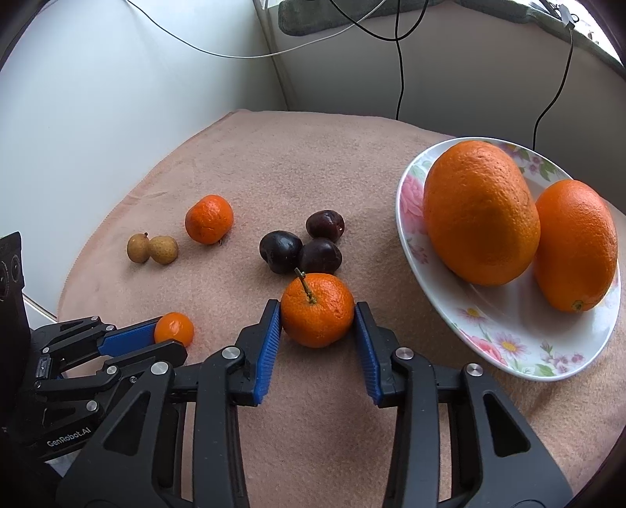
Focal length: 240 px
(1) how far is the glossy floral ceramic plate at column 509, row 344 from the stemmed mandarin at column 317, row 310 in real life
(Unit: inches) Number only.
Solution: 3.6
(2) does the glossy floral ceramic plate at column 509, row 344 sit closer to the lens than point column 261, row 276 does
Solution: yes
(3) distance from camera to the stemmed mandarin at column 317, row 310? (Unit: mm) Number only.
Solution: 104
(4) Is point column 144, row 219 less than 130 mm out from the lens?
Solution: no
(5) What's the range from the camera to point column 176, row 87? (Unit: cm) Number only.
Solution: 26.8
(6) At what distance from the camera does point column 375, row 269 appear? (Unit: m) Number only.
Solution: 0.140
